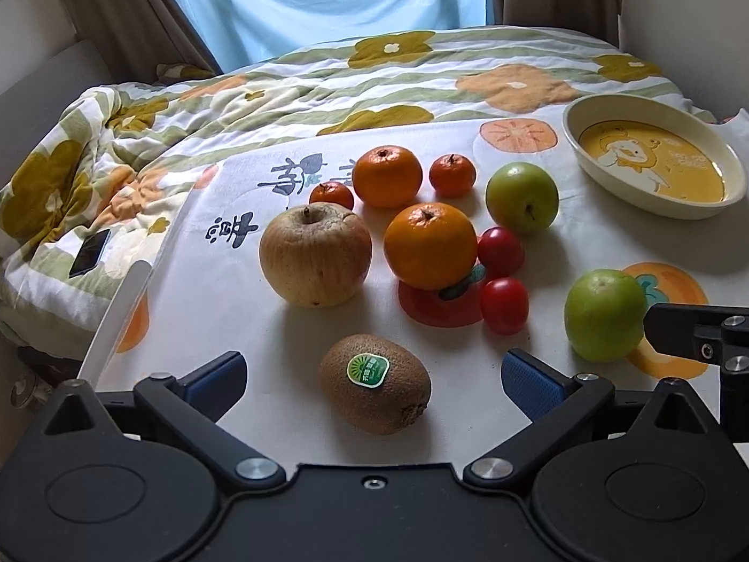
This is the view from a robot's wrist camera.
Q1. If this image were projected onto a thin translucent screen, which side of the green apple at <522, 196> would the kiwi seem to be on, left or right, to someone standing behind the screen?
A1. right

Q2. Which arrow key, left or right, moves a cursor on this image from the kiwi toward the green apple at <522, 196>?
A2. right

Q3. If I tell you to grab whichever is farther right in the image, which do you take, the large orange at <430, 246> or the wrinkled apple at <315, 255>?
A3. the large orange

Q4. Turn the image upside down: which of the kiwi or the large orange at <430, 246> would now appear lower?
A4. the large orange

